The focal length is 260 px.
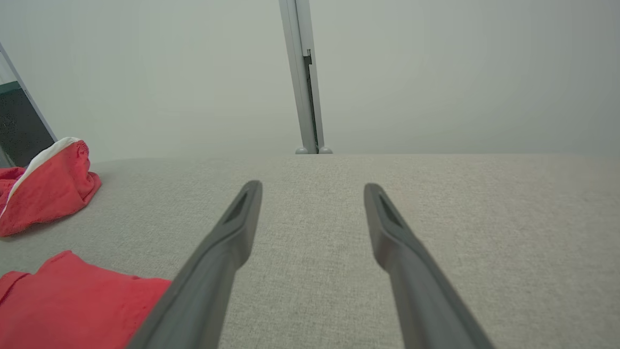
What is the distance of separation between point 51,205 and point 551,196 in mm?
630

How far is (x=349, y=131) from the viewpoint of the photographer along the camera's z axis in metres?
0.708

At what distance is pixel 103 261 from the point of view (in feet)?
0.904

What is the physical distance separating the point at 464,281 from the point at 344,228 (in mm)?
114

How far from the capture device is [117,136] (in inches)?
36.34

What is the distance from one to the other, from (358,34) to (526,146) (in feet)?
1.596

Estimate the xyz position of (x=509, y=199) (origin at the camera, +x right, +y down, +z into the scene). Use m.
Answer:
(0.223, 0.027, 0.282)

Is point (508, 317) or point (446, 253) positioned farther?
point (446, 253)

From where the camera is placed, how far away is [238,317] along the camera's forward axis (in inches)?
8.03

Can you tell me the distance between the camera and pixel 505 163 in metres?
0.358

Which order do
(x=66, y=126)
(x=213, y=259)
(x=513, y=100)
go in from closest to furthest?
(x=213, y=259), (x=513, y=100), (x=66, y=126)

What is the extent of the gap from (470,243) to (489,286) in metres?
0.046

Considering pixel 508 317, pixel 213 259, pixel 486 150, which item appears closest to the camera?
pixel 213 259

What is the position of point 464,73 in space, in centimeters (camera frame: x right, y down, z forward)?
(34.3, -22.6, 56.5)

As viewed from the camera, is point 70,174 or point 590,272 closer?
point 590,272

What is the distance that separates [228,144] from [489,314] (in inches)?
30.62

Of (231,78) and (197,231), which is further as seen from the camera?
(231,78)

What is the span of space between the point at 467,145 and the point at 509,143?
95 millimetres

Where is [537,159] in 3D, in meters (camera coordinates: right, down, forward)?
(0.329, -0.022, 0.361)

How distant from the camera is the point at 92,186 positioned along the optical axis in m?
0.413

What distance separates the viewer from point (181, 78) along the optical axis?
0.742 metres

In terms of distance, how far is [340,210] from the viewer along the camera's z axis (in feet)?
0.972

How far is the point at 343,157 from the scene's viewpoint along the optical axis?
0.430 m
